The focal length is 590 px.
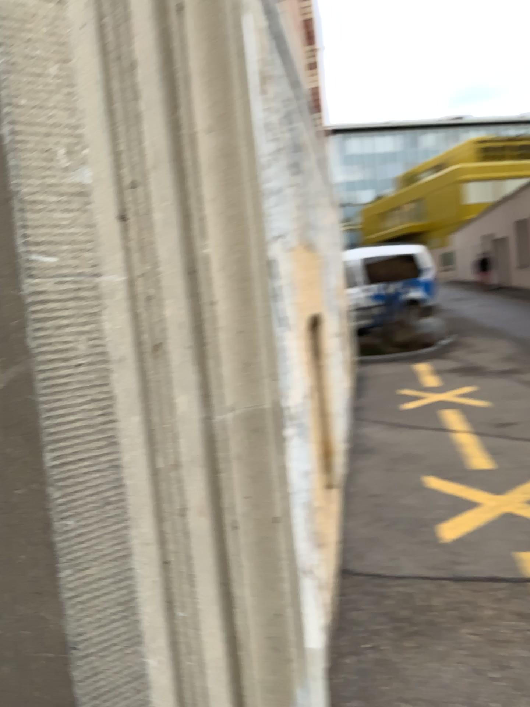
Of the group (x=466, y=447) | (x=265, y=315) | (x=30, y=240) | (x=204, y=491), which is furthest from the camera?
(x=466, y=447)

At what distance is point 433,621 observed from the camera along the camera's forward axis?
239cm

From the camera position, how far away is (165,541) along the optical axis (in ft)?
1.40

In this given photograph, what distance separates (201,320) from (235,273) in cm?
6

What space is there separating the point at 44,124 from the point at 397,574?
9.20 feet

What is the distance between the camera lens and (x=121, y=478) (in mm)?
380

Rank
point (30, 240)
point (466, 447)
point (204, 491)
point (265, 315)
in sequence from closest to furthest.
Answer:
point (30, 240), point (204, 491), point (265, 315), point (466, 447)

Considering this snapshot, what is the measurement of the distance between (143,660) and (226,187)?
0.37 meters

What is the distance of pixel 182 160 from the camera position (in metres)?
0.48

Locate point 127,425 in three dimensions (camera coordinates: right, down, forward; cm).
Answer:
(-9, 5, 39)

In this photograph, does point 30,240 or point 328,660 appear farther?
point 328,660

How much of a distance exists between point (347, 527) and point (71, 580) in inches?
123

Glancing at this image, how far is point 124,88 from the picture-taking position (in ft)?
1.37

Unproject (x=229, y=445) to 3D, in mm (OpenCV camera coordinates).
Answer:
(-30, 87, 519)

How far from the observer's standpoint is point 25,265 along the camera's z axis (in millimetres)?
343

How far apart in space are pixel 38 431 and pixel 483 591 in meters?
2.68

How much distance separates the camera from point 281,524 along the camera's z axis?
54cm

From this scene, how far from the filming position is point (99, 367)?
1.24 feet

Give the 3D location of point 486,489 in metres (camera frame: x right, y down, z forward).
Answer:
(1.39, 0.89, 3.70)

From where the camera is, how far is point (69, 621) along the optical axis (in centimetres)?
36

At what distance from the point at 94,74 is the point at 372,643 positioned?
236 centimetres

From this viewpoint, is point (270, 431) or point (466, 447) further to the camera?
point (466, 447)

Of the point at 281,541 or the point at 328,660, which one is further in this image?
the point at 328,660
